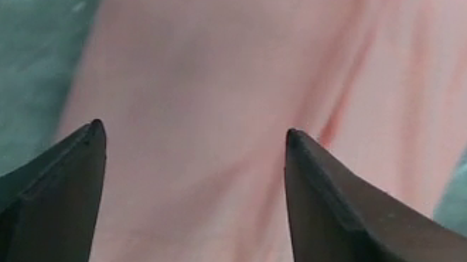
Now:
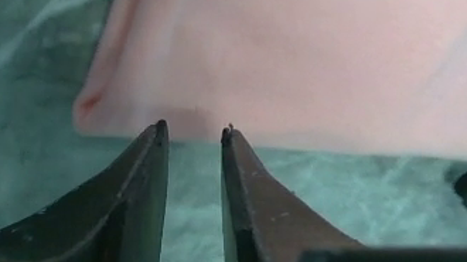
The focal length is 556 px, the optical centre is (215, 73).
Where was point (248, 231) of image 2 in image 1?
on the gripper
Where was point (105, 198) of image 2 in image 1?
on the gripper
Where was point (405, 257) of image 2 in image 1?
on the gripper
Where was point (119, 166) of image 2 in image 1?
on the gripper
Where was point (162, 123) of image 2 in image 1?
on the gripper
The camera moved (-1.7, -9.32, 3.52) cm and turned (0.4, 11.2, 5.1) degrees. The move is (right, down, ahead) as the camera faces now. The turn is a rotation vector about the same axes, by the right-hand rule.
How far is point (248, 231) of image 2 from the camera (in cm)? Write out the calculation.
Same point in image 1: it moves with the camera, so can't triangulate
Depth ≈ 8.0 cm
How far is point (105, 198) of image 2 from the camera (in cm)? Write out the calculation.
Same point in image 1: it moves with the camera, so can't triangulate
Depth ≈ 9.3 cm
